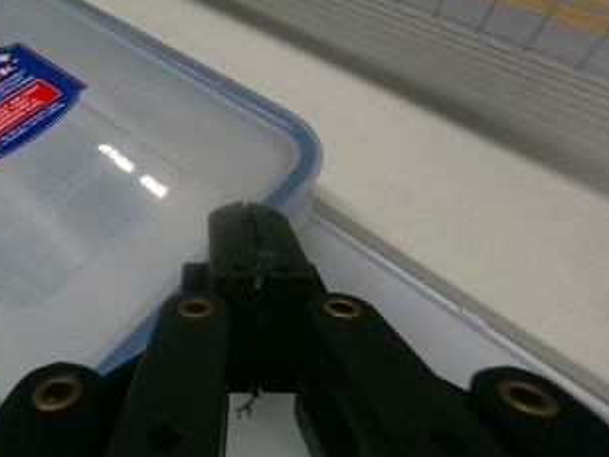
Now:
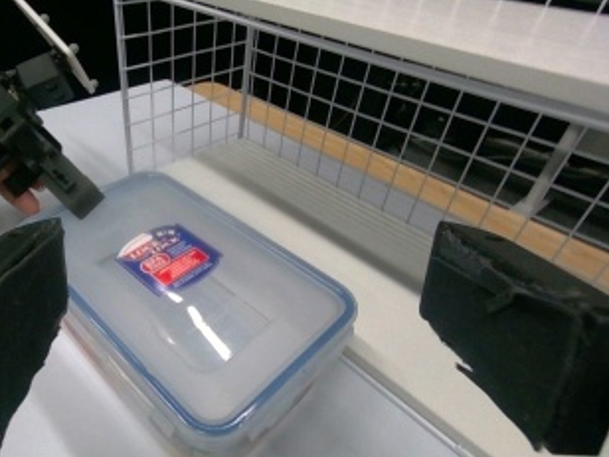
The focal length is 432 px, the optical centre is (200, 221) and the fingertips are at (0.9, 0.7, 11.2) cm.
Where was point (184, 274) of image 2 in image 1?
[11, 128]
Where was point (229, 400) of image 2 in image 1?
[71, 352]
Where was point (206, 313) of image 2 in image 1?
[47, 189]
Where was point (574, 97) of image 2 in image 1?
out of view
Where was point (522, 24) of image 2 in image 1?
out of view
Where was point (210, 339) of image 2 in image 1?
[49, 233]
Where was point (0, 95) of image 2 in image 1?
out of view
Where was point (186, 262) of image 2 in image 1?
[19, 106]
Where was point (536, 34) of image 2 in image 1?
out of view
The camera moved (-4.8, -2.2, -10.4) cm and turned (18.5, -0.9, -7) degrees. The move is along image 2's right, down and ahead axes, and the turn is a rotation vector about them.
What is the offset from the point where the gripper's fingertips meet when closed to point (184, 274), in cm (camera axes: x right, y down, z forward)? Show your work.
In image 1: (11, 128)
Lens distortion: small
With the camera's turn undone = (11, 128) rotated by (-18.5, 0.9, 7) degrees = (27, 248)
Disparity in x = 27 - 184 = -157 px
Pixels from centre = 27 - 200 = -173 px
Depth = (focal length × move right - pixels from centre × move ahead) / disparity = (432 × (-4.8) - (-173) × (-10.4)) / (-157) = (-2073.6 - 1799.2) / (-157) = -3872.8 / (-157) = 24.7 cm
Right of the camera = (x - centre x) × depth / focal length = (184 - 200) × 24.7 / 432 = -0.9 cm
Down from the camera = (y - centre y) × depth / focal length = (274 - 221) × 24.7 / 432 = 3.0 cm
From the fingertips = (right, down, depth) - fingertips = (-0.9, 3.0, 24.7) - (0.9, 0.7, 11.2) = (-1.8, 2.3, 13.5) cm
If I closed now, would that point be between the fingertips? no
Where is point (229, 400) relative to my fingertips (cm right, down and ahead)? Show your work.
In image 1: (71, 352)
Lens distortion: small
With the camera's turn undone = (71, 352) rotated by (-18.5, 0.9, 7) degrees = (31, 505)
Disparity in x = 31 - 229 = -198 px
Pixels from centre = 31 - 200 = -169 px
Depth = (focal length × move right - pixels from centre × move ahead) / disparity = (432 × (-4.8) - (-169) × (-10.4)) / (-198) = (-2073.6 - 1757.6) / (-198) = -3831.2 / (-198) = 19.3 cm
Right of the camera = (x - centre x) × depth / focal length = (229 - 200) × 19.3 / 432 = 1.3 cm
Down from the camera = (y - centre y) × depth / focal length = (400 - 221) × 19.3 / 432 = 8.0 cm
From the fingertips = (right, down, depth) - fingertips = (1.3, 8.0, 19.3) - (0.9, 0.7, 11.2) = (0.4, 7.3, 8.1) cm
If I closed now, would that point be between the fingertips? no
